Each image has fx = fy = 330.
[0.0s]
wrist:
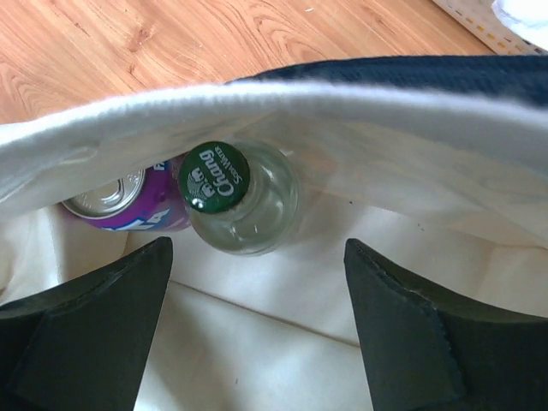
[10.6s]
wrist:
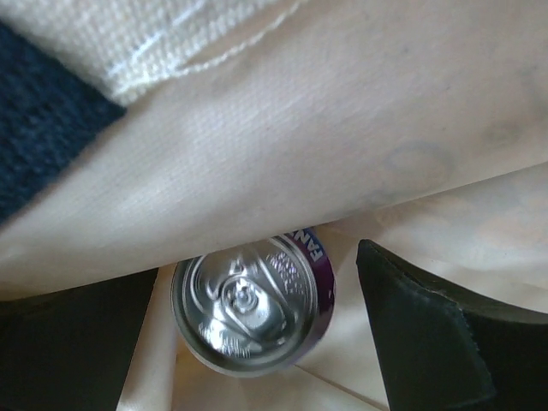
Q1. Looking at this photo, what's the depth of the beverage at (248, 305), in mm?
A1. 124 mm.

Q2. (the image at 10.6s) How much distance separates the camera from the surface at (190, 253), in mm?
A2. 95 mm.

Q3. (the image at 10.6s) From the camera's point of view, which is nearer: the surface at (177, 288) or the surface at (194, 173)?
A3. The surface at (194, 173).

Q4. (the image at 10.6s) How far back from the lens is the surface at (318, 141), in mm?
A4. 71 mm.

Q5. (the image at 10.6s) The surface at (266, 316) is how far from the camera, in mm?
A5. 124 mm.

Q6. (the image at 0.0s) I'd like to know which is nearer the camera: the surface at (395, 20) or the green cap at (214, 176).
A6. The green cap at (214, 176).

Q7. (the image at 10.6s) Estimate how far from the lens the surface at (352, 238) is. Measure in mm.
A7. 209 mm.

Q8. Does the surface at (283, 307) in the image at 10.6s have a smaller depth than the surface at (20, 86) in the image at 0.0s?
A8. Yes.

